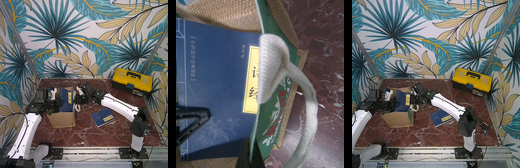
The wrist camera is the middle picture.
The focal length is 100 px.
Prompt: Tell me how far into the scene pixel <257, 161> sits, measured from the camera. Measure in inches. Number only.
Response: 2.6

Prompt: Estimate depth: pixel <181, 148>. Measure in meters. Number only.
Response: 0.135

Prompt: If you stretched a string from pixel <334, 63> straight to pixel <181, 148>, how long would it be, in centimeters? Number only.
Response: 32.1

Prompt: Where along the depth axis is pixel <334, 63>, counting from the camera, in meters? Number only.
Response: 0.240

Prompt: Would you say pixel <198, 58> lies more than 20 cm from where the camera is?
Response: no

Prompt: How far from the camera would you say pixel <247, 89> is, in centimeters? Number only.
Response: 14.2

